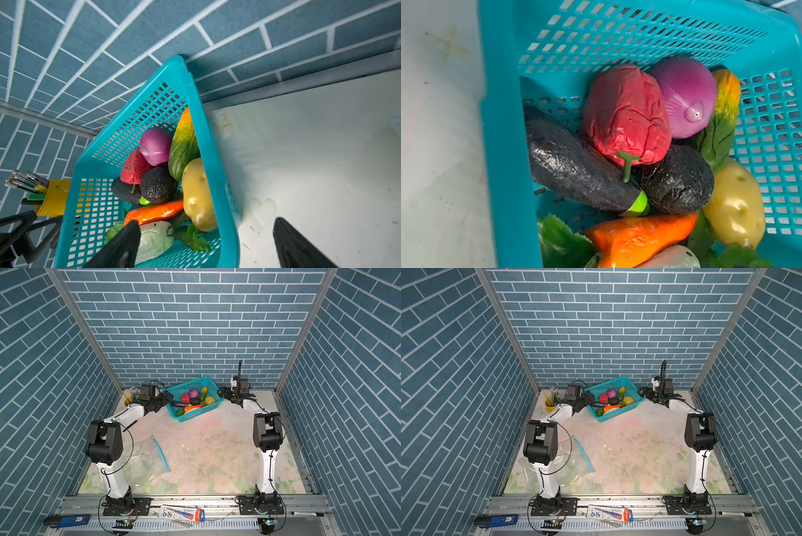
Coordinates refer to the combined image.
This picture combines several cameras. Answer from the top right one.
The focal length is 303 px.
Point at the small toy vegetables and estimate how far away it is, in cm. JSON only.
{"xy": [625, 115], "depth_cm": 21.4}
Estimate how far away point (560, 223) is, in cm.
23.0
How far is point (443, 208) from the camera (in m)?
0.192
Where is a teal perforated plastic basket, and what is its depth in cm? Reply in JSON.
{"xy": [503, 91], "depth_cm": 12.7}
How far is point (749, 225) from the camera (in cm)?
28.9
